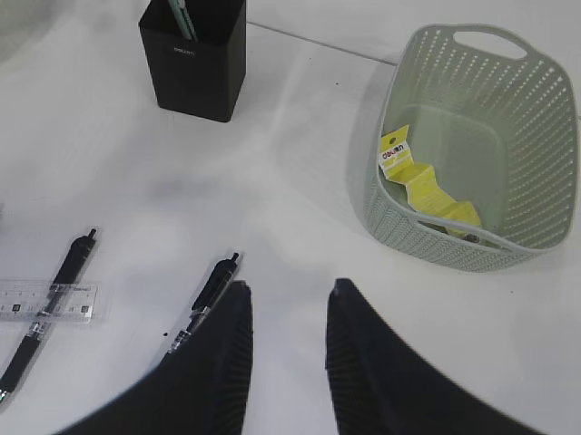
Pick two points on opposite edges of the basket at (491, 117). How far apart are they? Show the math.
Physical size: about 21.7 cm
Edges: (452, 266), (508, 32)
Size in the image = sqrt((508 - 452)^2 + (266 - 32)^2) = 241 px
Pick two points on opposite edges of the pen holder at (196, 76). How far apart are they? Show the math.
Physical size: about 9.4 cm
Edges: (147, 61), (245, 61)
Size in the image = 245 - 147 = 98 px
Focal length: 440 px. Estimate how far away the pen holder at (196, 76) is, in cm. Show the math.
Depth = focal length * physical size / size in the image = 440 * 9.4 / 98 = 42.2 cm
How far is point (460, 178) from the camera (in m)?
0.442
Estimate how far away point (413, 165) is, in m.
0.436
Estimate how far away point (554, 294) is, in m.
0.396
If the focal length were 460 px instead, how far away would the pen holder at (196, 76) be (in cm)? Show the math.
Depth = focal length * physical size / size in the image = 460 * 9.4 / 98 = 44.1 cm
